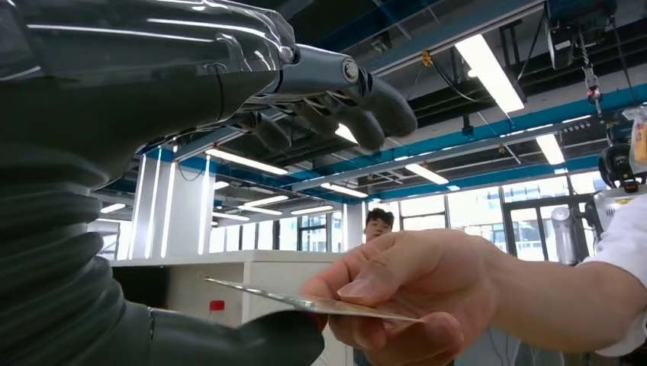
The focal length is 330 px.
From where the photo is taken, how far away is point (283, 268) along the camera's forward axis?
17.75 inches

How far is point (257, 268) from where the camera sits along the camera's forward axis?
1.378 feet

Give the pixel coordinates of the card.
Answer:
[320,306]
